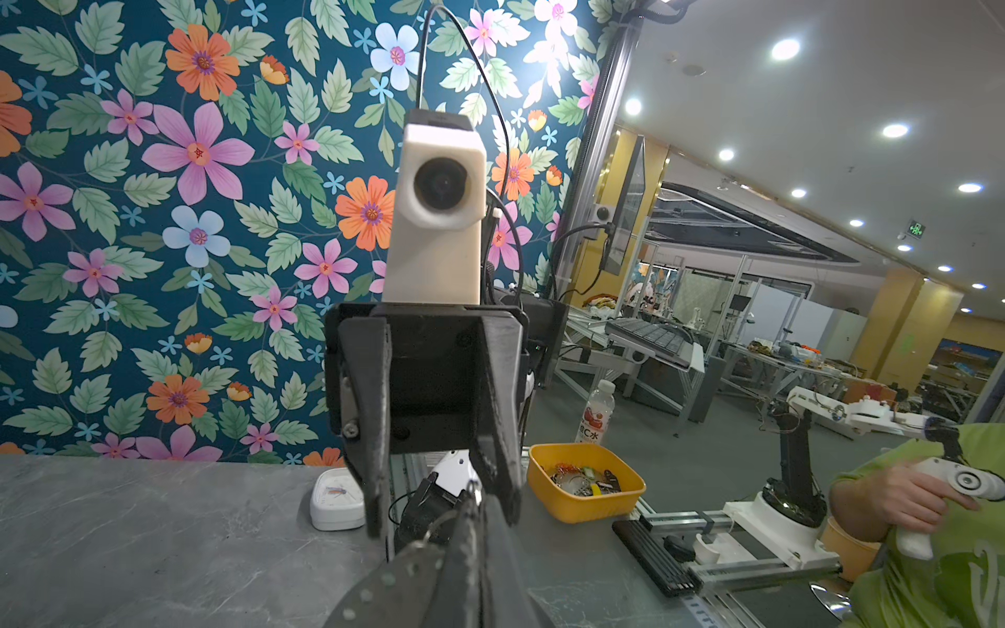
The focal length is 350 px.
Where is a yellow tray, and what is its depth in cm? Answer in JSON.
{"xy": [570, 508], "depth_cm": 65.1}
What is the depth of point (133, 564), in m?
0.412
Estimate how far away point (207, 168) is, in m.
0.543
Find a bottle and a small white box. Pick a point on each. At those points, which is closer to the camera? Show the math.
Bottle: at (598, 411), depth ≈ 89.0 cm
Small white box: at (336, 498), depth ≈ 54.7 cm
Compare the depths: 54.7 < 89.0
Closer to the camera: small white box
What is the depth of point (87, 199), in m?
0.510
